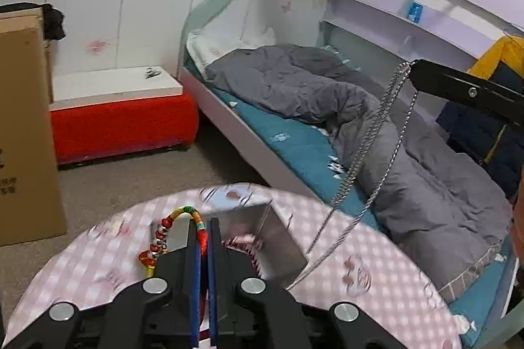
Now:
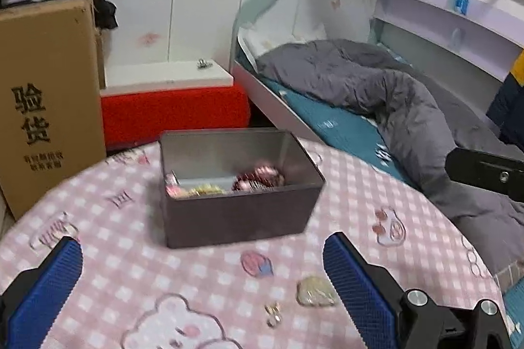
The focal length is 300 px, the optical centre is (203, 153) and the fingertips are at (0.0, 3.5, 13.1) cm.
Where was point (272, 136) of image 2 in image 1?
[253, 210]
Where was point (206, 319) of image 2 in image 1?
out of view
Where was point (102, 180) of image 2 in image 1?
[89, 258]
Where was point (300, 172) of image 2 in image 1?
[276, 235]
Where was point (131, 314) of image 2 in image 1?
out of view
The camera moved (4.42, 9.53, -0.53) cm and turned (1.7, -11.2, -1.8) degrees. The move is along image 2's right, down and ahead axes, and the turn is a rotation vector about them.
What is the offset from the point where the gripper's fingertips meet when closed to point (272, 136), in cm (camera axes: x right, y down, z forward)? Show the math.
Match in image 1: (253, 210)
Lens distortion: small
Without the rotation = (253, 210) rotated by (-1.7, 11.2, 1.8) degrees = (315, 225)
Shift in y = 225 − 136 = 89 px
Pixels from centre = 225 − 153 = 72 px
Depth = (focal length × move down − pixels from centre × move ahead) ÷ shift = (300 × 9.53 − 72 × (-0.53)) ÷ 89 = (2859 − (-38.16)) ÷ 89 = 2897.16 ÷ 89 = 32.6 cm
Right of the camera = (x − centre x) × depth ÷ focal length = (272 − 203) × 32.6 ÷ 300 = 7.5 cm
Down from the camera = (y − centre y) × depth ÷ focal length = (136 − 153) × 32.6 ÷ 300 = -1.8 cm
Offset = (right, down, depth) − fingertips = (7.5, -1.8, 32.6) − (0.0, 3.5, 13.1) = (7.5, -5.3, 19.5) cm
Between the fingers? no
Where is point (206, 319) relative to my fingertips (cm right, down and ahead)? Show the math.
Match in image 1: out of view, so can't triangulate
Estimated depth ≈ 20.8 cm
Right of the camera ≈ 0.2 cm
Down from the camera ≈ 13.0 cm
Offset = (right, down, depth) − fingertips = (0.2, 13.0, 20.8) − (0.0, 3.5, 13.1) = (0.2, 9.5, 7.7) cm
Between the fingers? no
